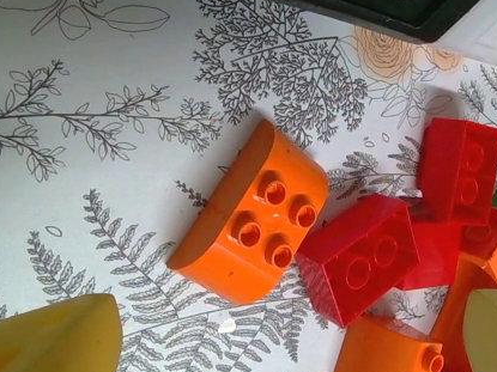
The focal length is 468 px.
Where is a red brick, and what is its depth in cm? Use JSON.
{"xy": [365, 255], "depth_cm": 18.8}
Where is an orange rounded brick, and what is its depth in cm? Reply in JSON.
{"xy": [251, 214], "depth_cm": 15.6}
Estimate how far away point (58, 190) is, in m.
0.140
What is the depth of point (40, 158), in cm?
13.6
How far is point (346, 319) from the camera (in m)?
0.181
